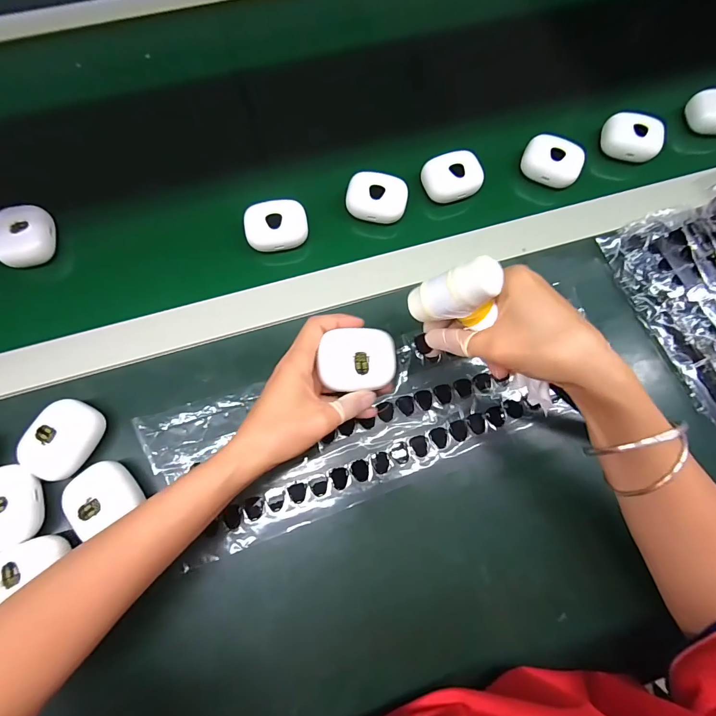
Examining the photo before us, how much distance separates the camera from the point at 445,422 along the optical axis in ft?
1.07

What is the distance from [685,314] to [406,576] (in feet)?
1.08

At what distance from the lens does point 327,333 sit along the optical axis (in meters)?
0.28

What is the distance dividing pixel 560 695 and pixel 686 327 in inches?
12.01

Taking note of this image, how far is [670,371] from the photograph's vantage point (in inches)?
13.53

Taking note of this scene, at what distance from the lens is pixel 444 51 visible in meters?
0.64

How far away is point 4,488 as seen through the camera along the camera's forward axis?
281mm

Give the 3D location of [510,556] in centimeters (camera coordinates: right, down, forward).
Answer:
(12.1, 15.8, 30.1)

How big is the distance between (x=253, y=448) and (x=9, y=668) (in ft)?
0.49

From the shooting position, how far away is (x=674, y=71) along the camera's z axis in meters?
0.66

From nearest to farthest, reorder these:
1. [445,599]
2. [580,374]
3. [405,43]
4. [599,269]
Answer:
[580,374]
[445,599]
[599,269]
[405,43]

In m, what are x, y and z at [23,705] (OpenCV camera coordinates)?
(-0.168, 0.175, 0.190)

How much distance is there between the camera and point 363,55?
2.018ft

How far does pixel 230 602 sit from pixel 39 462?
182 millimetres

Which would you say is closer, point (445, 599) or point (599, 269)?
point (445, 599)

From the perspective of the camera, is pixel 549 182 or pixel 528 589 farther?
pixel 549 182

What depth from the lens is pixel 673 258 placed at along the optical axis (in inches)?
13.25

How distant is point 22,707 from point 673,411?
493mm

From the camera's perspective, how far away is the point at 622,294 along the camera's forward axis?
1.182 feet

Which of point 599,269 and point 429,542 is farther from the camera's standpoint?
point 599,269

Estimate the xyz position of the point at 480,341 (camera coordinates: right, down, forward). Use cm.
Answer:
(7.7, -1.0, 23.8)

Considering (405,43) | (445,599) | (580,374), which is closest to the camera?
(580,374)

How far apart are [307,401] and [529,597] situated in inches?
8.98
